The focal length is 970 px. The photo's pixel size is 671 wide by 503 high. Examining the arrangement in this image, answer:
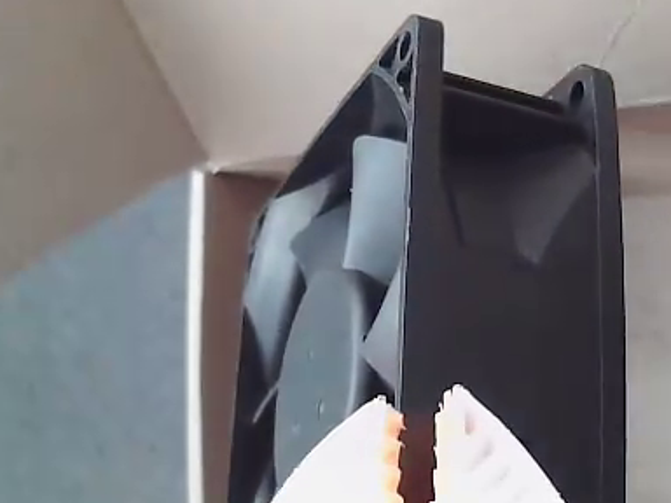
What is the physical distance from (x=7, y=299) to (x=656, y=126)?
419 millimetres

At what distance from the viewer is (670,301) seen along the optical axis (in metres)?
0.25

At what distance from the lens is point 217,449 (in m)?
0.25

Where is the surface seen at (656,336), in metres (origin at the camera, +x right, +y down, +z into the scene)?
(0.087, 0.023, 0.251)

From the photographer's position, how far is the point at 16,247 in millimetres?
218

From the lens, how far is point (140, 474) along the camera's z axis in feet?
1.36

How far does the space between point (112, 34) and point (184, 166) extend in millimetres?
41

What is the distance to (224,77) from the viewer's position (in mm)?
224

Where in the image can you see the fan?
[518,262]

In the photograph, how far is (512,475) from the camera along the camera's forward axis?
0.403 ft

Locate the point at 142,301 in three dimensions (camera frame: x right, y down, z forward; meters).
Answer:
(-0.086, 0.022, 0.418)

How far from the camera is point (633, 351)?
0.26 m

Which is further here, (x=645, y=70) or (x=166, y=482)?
(x=166, y=482)

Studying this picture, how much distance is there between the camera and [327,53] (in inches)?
7.97

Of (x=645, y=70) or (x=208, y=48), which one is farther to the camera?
(x=208, y=48)

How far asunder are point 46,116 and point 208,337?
7.3cm

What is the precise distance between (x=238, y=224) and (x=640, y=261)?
0.11m

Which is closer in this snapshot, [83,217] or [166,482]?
[83,217]
